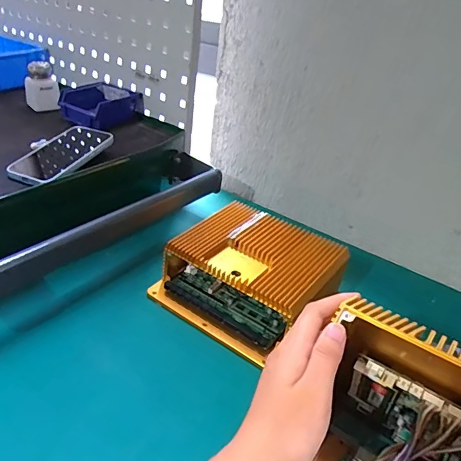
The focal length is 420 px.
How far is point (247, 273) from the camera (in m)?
0.509
